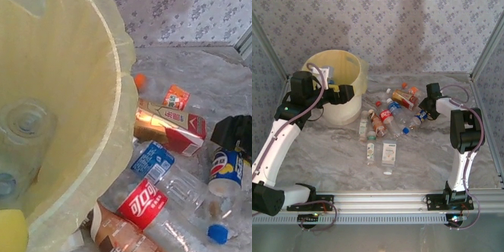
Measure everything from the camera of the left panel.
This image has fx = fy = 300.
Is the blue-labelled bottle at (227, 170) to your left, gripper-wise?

No.

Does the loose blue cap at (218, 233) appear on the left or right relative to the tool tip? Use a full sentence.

The loose blue cap at (218, 233) is positioned to the gripper's right.

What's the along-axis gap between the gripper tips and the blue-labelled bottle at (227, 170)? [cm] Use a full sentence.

Only counting the approach direction, the blue-labelled bottle at (227, 170) is forward of the fingertip plane by 34.9 cm.

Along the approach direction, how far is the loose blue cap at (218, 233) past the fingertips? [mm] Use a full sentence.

Depth-wise, along the approach, the loose blue cap at (218, 233) lies in front of the fingers by 265 mm.

